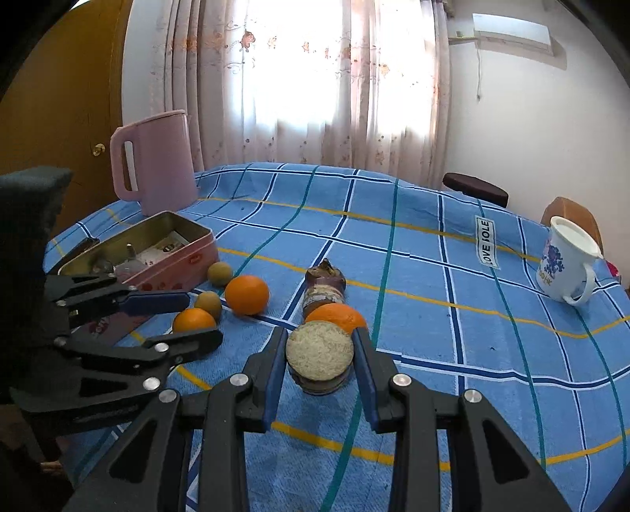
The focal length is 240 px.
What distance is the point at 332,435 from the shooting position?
4.86 inches

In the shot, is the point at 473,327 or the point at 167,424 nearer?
the point at 167,424

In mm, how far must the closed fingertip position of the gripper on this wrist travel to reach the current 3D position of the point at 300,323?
73

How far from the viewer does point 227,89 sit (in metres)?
0.81

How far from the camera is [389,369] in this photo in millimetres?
83

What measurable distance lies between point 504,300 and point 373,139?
1.56 meters

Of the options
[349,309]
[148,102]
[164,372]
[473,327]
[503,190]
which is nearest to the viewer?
[164,372]

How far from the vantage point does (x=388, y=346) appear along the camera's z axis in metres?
0.18

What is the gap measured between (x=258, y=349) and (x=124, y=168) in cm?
116.9

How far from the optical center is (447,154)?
2.01 m

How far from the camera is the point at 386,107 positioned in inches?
54.32

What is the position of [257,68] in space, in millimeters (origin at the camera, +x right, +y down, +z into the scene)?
(-279, -945, 809)

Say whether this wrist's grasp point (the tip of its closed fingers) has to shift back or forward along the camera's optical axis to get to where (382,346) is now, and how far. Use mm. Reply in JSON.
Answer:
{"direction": "forward", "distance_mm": 52}

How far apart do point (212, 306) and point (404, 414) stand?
17.5 centimetres

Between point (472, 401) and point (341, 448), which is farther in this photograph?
point (341, 448)

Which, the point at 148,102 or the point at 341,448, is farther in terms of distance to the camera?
the point at 148,102

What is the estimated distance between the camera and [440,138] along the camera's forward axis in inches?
71.68

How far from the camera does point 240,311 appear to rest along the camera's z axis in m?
0.20

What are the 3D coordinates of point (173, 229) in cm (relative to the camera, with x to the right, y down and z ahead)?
(-22.2, -6.4, 32.2)

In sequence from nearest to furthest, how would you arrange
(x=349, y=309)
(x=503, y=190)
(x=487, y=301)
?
(x=349, y=309) → (x=487, y=301) → (x=503, y=190)

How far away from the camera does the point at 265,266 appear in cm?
26.8

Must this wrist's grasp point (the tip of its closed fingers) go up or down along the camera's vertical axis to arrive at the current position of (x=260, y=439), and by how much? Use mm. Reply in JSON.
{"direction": "down", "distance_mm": 66}

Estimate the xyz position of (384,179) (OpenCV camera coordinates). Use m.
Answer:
(0.115, -0.158, 0.383)

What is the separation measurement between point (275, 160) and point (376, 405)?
1.30 m

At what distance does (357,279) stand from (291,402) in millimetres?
146

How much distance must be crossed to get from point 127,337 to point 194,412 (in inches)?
7.05

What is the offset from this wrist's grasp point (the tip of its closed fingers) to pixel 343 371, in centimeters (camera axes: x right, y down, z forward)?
(1.1, 0.9, -2.7)
